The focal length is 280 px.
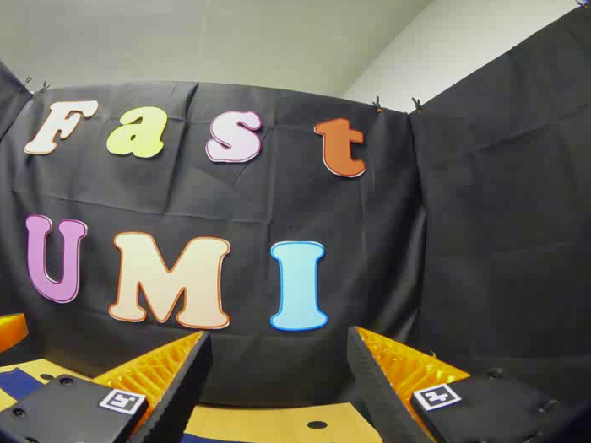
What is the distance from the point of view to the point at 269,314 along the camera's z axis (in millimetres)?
712

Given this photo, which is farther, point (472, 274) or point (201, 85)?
point (201, 85)

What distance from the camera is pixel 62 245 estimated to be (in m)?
0.613

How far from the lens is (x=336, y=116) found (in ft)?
3.311

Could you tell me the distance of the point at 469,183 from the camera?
786 mm

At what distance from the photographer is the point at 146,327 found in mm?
614

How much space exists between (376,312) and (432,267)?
0.283m

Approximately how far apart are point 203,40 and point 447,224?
97.18 inches

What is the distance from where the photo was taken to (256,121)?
0.920 metres

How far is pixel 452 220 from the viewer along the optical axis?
2.744 ft

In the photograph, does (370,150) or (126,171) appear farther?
(370,150)

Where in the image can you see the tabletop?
(281, 418)

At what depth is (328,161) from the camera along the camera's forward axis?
91.7 centimetres

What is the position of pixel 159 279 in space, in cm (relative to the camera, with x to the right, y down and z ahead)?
(-37.2, 18.6, 66.1)

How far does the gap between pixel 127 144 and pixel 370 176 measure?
0.884m

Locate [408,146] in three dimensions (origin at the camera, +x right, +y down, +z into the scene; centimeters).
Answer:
(48.2, -35.5, 103.5)

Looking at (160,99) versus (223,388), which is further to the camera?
(160,99)

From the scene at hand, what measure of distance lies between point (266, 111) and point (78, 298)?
0.988m
